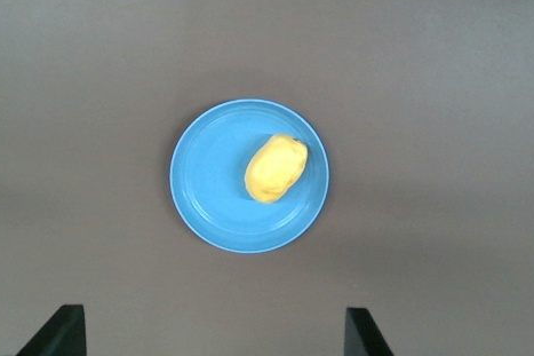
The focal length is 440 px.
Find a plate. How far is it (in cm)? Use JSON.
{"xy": [213, 178], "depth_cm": 57.1}
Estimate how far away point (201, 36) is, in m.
0.543
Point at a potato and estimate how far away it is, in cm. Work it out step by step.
Position in the image: (277, 167)
Edges: (250, 194), (300, 140)
Size in the image = √((300 - 250)² + (194 - 140)²) = 74 px
True size ≈ 8.9 cm
Depth = focal length · true size / size in the image = 440 · 8.9 / 74 = 52.9 cm
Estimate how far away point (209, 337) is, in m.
0.618
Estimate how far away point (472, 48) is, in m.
0.556
